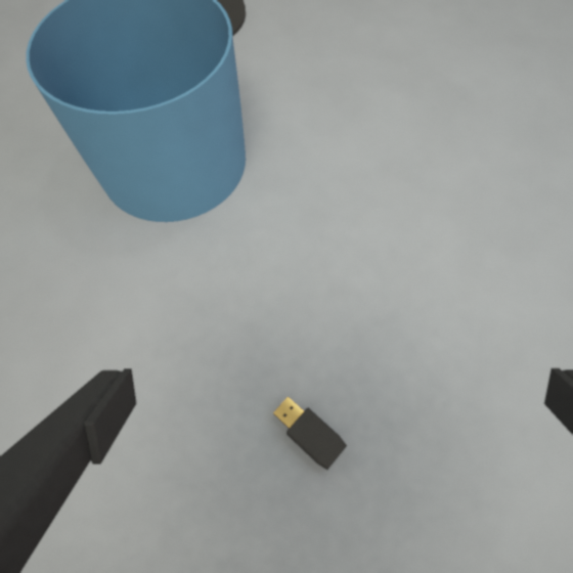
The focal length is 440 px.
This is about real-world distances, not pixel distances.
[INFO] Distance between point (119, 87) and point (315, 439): 27.1 centimeters
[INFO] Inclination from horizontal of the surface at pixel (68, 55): 89°
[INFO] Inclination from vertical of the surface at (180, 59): 1°
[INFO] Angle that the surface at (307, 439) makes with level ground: 1°
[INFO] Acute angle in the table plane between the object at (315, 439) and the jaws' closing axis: 42°
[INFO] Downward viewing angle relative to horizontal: 64°
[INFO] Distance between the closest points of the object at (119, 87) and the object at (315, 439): 13.9 centimeters
